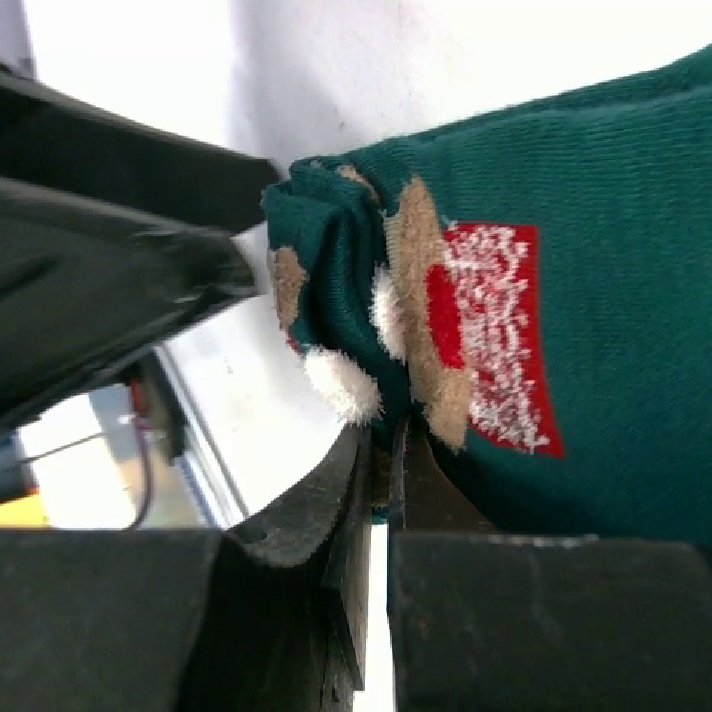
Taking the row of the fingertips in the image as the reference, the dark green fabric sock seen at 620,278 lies above it.
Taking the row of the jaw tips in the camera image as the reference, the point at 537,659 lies below it.
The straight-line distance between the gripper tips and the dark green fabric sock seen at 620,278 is 0.081 m.
